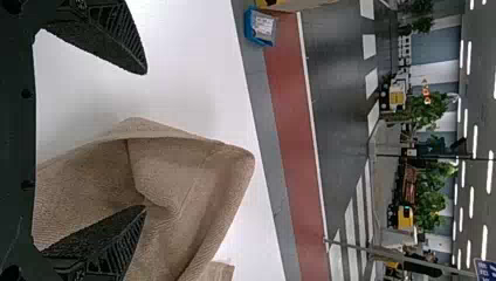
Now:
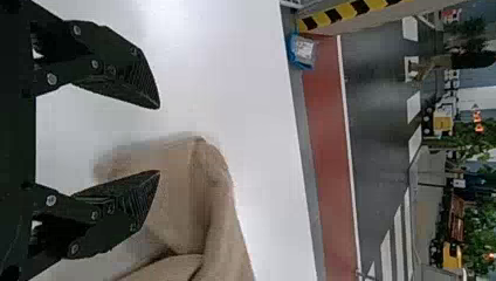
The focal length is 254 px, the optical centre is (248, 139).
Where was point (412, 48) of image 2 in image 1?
[368, 26]
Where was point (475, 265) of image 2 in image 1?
[424, 222]
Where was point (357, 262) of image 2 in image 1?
[323, 230]
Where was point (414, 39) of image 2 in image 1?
[371, 17]
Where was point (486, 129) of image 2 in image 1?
[433, 102]
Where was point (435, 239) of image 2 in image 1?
[392, 204]
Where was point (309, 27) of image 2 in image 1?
[269, 3]
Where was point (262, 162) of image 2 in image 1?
[213, 128]
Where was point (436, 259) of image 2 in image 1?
[393, 221]
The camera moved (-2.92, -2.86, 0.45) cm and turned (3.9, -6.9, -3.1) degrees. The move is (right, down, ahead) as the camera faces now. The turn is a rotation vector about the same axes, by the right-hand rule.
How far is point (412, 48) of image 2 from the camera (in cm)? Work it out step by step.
Match in image 1: (368, 26)
Lens distortion: small
With the camera's turn undone = (368, 26) rotated by (-3.9, 6.9, 3.1) degrees = (410, 47)
Parallax in x = 410 - 412 = -2 px, too small to triangulate
Depth by eye: about 626.6 cm
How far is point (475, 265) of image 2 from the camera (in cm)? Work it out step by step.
Match in image 1: (424, 222)
Lens distortion: small
With the camera's turn undone = (424, 222) rotated by (-3.9, 6.9, 3.1) degrees = (474, 263)
Parallax in y = 263 - 265 = -2 px, too small to triangulate
Depth by eye: about 770.4 cm
